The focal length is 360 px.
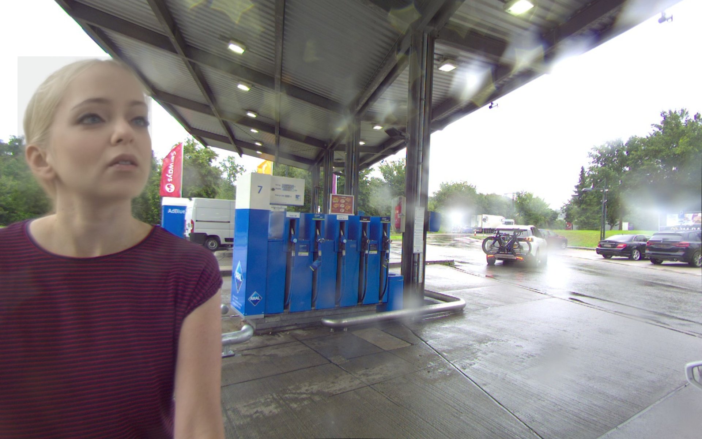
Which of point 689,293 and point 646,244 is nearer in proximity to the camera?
point 689,293

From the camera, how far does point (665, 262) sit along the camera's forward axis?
1650 cm

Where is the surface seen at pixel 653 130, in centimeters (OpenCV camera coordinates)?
(3711, -1093, 4461)

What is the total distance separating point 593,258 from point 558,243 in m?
14.0

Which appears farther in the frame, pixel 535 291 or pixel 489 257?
pixel 489 257

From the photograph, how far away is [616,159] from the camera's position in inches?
1891

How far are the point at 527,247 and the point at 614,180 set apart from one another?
44.1m

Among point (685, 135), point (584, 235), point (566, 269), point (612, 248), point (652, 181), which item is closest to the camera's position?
point (566, 269)

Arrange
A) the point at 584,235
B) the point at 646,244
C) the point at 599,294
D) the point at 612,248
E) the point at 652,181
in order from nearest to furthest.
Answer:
the point at 599,294 → the point at 646,244 → the point at 612,248 → the point at 584,235 → the point at 652,181

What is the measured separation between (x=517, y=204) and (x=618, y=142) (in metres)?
29.8

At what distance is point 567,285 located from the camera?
8896mm

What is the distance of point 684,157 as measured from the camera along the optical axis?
4051 cm

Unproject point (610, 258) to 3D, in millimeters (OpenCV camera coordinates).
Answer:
(13243, 1810, 18609)

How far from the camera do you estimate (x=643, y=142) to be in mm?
43188

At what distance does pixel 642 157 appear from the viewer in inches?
1714

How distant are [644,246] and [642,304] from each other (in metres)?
13.6

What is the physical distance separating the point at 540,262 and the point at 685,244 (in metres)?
7.68

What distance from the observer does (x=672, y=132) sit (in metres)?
43.3

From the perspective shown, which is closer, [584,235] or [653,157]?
[584,235]

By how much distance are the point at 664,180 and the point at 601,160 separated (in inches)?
366

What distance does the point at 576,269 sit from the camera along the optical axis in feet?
40.4

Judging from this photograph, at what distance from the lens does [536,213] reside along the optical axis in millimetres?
79289

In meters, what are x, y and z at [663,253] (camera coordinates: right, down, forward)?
(14.40, 1.39, 16.75)
